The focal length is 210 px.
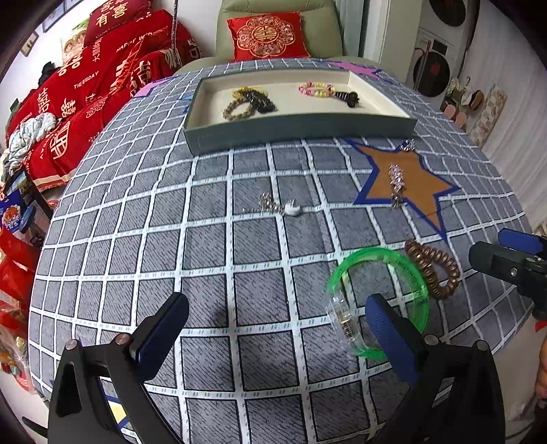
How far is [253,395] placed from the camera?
0.325 ft

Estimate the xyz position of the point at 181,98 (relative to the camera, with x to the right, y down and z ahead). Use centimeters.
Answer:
(-18.3, -26.2, 31.6)

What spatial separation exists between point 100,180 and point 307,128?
0.269 metres

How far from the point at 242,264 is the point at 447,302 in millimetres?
168

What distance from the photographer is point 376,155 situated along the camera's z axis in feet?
0.678

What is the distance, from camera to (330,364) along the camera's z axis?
109mm

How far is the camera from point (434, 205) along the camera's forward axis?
171 mm

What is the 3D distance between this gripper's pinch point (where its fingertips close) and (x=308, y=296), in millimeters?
23

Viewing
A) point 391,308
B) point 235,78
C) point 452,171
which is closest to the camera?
point 391,308

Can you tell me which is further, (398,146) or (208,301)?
(398,146)

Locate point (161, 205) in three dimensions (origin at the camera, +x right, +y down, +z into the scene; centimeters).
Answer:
(-10.6, -2.6, 17.4)

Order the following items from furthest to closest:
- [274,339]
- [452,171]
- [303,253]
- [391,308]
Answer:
1. [452,171]
2. [303,253]
3. [274,339]
4. [391,308]

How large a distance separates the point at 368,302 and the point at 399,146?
0.218m

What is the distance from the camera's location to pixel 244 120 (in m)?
0.184

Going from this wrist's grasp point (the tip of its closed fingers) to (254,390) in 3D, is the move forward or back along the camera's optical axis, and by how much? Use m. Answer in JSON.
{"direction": "back", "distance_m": 0.030}

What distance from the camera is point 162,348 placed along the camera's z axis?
73 mm

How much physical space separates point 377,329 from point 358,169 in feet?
0.517

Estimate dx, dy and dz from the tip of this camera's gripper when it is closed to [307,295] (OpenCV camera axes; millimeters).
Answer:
(21, 5, 2)

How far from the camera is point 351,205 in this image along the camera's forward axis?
0.557 feet

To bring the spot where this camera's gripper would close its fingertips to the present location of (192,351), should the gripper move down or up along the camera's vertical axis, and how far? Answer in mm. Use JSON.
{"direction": "down", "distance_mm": 41}

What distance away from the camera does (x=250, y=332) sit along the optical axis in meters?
0.121

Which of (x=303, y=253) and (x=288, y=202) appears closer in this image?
(x=303, y=253)

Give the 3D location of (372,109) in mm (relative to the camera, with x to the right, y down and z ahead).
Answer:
(155, -199, 270)

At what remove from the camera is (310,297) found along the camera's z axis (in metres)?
0.132

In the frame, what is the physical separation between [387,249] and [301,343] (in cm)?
8.9

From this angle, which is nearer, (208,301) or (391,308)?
(391,308)

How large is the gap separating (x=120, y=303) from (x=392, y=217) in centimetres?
23.7
